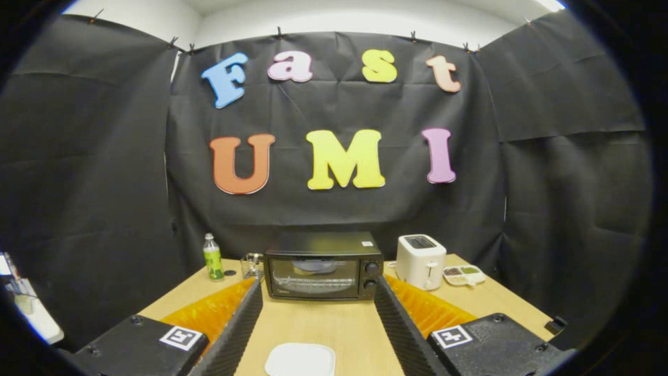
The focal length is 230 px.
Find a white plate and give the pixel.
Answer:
(300, 362)

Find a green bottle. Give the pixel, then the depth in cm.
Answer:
[212, 257], 70.6 cm

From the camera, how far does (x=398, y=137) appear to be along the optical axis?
3.461 feet

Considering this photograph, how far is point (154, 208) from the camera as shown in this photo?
80.7cm

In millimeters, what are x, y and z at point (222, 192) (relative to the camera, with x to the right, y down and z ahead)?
(-526, 24, 988)

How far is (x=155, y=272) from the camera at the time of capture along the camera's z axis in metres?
0.745

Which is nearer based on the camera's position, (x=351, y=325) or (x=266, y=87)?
(x=351, y=325)

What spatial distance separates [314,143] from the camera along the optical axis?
3.400ft

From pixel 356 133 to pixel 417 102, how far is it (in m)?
0.392

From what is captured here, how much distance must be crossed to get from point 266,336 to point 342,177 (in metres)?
0.801

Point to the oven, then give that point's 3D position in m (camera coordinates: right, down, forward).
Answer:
[323, 264], at (-0.027, 0.249, 0.611)

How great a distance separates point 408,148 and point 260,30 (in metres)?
1.221

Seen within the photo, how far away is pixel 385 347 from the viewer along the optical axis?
1.237ft

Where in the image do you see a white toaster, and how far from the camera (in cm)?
(420, 260), 63.5 cm

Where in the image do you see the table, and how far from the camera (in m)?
[355, 329], 0.470 m

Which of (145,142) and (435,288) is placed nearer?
(435,288)

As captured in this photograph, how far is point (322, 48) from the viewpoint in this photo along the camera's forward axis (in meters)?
1.033

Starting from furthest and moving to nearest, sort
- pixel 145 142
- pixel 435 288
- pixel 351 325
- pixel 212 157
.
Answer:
1. pixel 212 157
2. pixel 145 142
3. pixel 435 288
4. pixel 351 325

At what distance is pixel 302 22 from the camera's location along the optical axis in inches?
41.03

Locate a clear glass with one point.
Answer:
(251, 266)

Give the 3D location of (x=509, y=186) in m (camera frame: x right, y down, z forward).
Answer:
(1.000, -0.016, 0.997)

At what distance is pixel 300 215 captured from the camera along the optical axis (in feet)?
3.326

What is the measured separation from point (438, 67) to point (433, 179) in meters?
0.779
